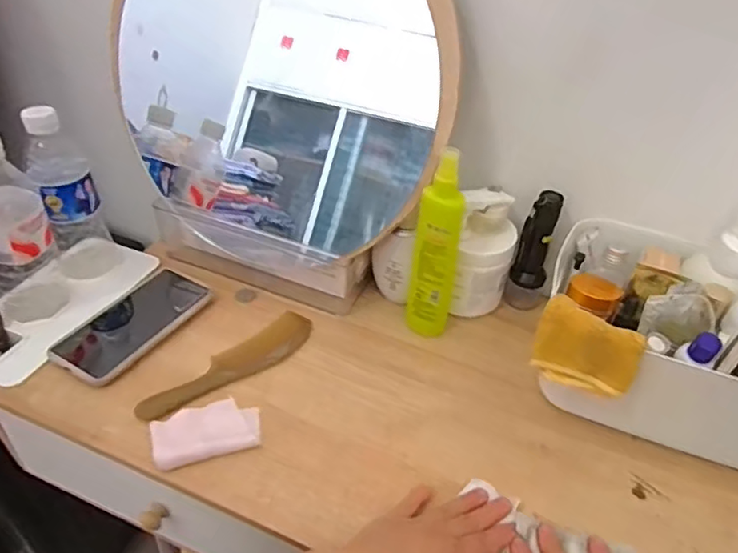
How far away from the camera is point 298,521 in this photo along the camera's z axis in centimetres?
46.2

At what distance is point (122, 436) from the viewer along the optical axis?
51.3cm

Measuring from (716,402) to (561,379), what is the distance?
0.128 meters

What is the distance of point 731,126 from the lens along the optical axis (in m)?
0.540

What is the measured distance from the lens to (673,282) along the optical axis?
1.808 ft

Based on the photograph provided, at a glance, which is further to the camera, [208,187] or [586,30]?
[208,187]

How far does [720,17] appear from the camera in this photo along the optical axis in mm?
514

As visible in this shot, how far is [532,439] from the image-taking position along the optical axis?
54.1 cm

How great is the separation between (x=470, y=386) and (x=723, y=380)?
9.10 inches

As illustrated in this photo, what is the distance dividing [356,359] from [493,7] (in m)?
0.374

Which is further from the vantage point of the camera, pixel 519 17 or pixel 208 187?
pixel 208 187

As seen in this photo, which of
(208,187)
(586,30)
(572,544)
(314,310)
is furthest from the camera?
(208,187)

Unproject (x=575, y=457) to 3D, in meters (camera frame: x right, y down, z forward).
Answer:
(0.193, 0.171, 0.520)

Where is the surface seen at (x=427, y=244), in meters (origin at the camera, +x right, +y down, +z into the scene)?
(0.057, -0.029, 0.570)

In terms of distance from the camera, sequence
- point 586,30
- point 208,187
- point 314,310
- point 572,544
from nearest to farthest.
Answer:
point 572,544 < point 586,30 < point 314,310 < point 208,187

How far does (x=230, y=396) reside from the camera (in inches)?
21.82

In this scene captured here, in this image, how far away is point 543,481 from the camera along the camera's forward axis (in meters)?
0.504

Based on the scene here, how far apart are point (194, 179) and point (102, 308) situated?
24.8cm

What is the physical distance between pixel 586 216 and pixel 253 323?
0.387m

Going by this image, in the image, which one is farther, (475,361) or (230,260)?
(230,260)

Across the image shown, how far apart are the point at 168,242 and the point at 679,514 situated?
619 millimetres

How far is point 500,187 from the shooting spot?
0.646 meters

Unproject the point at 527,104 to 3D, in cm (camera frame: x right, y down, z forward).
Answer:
(16.6, -17.6, 61.0)
